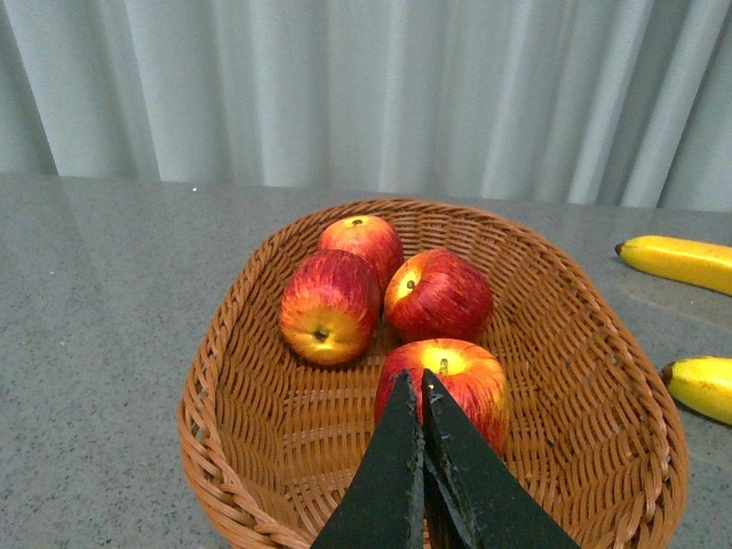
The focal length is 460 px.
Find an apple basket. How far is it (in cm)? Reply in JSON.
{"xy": [276, 428], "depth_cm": 25.5}
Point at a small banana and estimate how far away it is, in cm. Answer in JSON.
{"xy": [692, 262], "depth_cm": 42.6}
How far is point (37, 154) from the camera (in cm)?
65.9
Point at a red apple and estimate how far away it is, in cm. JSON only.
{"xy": [471, 374], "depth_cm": 20.8}
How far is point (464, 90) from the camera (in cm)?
58.1
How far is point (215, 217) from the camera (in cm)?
53.8
